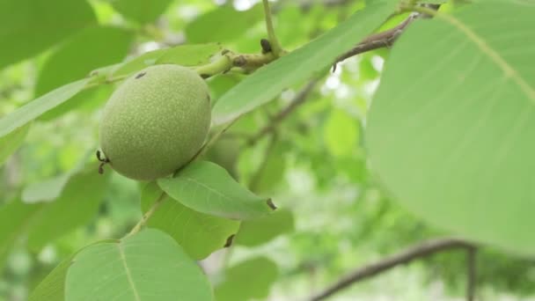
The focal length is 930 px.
the green walnut fruit seen at column 155, row 121 grasp width: 0.037 metres.
required jaw opening for the fruit stem seen at column 235, row 62: 0.006 metres.
